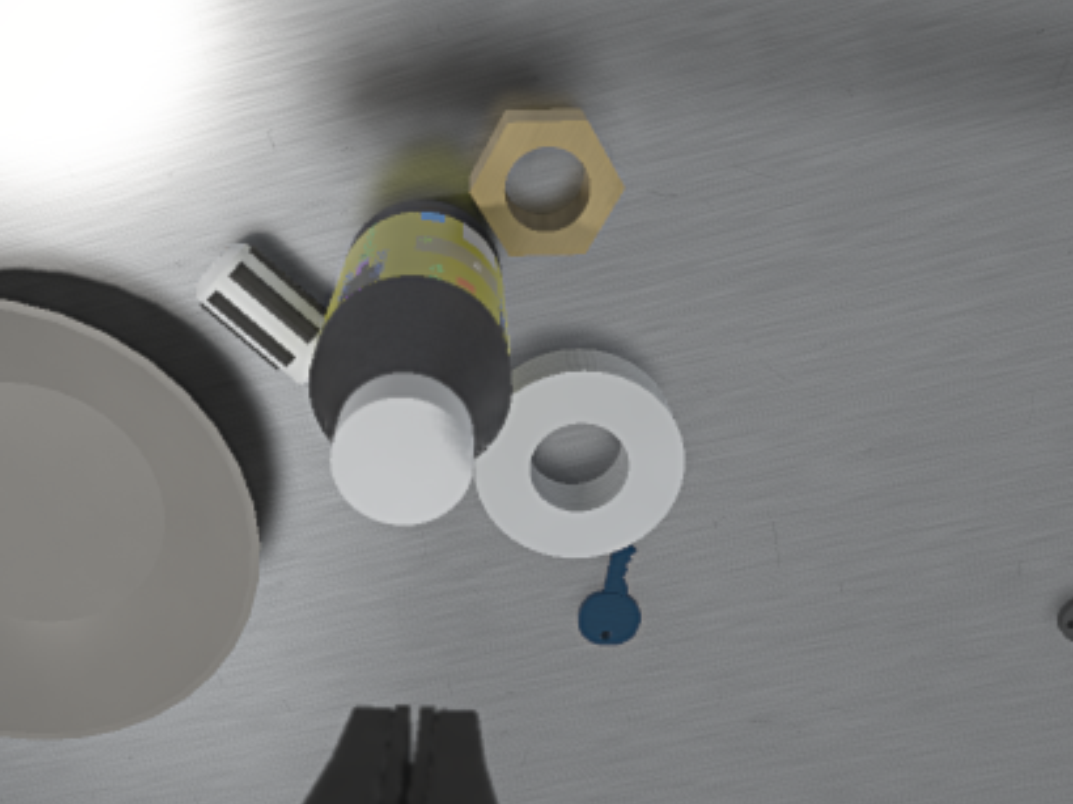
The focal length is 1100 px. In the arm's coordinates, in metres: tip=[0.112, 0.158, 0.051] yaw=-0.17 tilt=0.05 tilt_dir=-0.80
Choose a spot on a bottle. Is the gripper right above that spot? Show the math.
Bottle: pixel (412, 362)
Going straight down, the gripper lands at: (435, 427)
Error right in the image ≈ -0.005 m
Error up in the image ≈ 0.007 m
Image right, in the arm's axes = (cos(yaw), sin(yaw)) = (cos(-0.17), sin(-0.17)) = (0.986, -0.169)
Image up, in the arm's axes = (-sin(yaw), cos(yaw)) = (0.169, 0.986)
Move = error right · image right + error up · image up = -0.005 · (0.986, -0.169) + 0.007 · (0.169, 0.986) = (-0.004, 0.008) m
Target = tip + move = (0.112, 0.158) + (-0.004, 0.008) = (0.108, 0.166) m
Distance to move = √((-0.004)² + 0.008²) = 0.009 m
Lined up (within 0.02 m)? 0.009 < 0.02, so yes
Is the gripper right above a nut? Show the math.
Nut: pixel (569, 218)
Going straight down, the gripper lands at: (435, 427)
Error right in the image ≈ 0.037 m
Error up in the image ≈ 0.014 m
Image right, in the arm's axes = (cos(yaw), sin(yaw)) = (cos(-0.17), sin(-0.17)) = (0.986, -0.169)
Image up, in the arm's axes = (-sin(yaw), cos(yaw)) = (0.169, 0.986)
Move = error right · image right + error up · image up = 0.037 · (0.986, -0.169) + 0.014 · (0.169, 0.986) = (0.039, 0.008) m
Target = tip + move = (0.112, 0.158) + (0.039, 0.008) = (0.151, 0.166) m
Distance to move = √(0.039² + 0.008²) = 0.040 m
Lined up (within 0.02 m)? 0.040 ≥ 0.02, so no
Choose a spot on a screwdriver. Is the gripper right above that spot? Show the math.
Screwdriver: pixel (263, 307)
Going straight down, the gripper lands at: (435, 427)
Error right in the image ≈ -0.054 m
Error up in the image ≈ -0.011 m, after correcting for the viewing angle (in raw pixels, the point is above the landing spot)
Image right, in the arm's axes = (cos(yaw), sin(yaw)) = (cos(-0.17), sin(-0.17)) = (0.986, -0.169)
Image up, in the arm's axes = (-sin(yaw), cos(yaw)) = (0.169, 0.986)
Move = error right · image right + error up · image up = -0.054 · (0.986, -0.169) + (-0.011) · (0.169, 0.986) = (-0.055, -0.002) m
Target = tip + move = (0.112, 0.158) + (-0.055, -0.002) = (0.057, 0.156) m
Distance to move = √((-0.055)² + (-0.002)²) = 0.055 m
Lined up (within 0.02 m)? 0.055 ≥ 0.02, so no
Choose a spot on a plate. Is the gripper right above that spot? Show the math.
Plate: pixel (1, 517)
Going straight down, the gripper lands at: (435, 427)
Error right in the image ≈ -0.152 m
Error up in the image ≈ -0.094 m
Image right, in the arm's axes = (cos(yaw), sin(yaw)) = (cos(-0.17), sin(-0.17)) = (0.986, -0.169)
Image up, in the arm's axes = (-sin(yaw), cos(yaw)) = (0.169, 0.986)
Move = error right · image right + error up · image up = -0.152 · (0.986, -0.169) + (-0.094) · (0.169, 0.986) = (-0.166, -0.067) m
Target = tip + move = (0.112, 0.158) + (-0.166, -0.067) = (-0.054, 0.091) m
Distance to move = √((-0.166)² + (-0.067)²) = 0.179 m
Lined up (within 0.02 m)? 0.179 ≥ 0.02, so no
